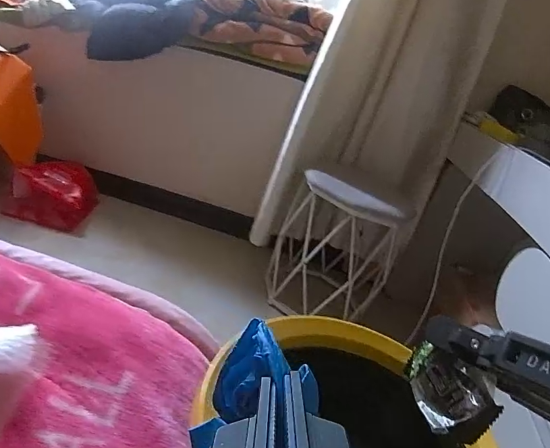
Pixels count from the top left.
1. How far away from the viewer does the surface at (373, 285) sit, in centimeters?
~130.6 centimeters
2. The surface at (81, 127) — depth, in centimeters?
~147.9 centimeters
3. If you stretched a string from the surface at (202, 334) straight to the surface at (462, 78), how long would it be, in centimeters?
~121.5 centimeters
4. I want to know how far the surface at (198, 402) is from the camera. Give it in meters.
~0.238 meters
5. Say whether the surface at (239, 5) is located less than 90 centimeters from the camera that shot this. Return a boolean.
false
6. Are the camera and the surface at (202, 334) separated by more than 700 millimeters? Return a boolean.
false
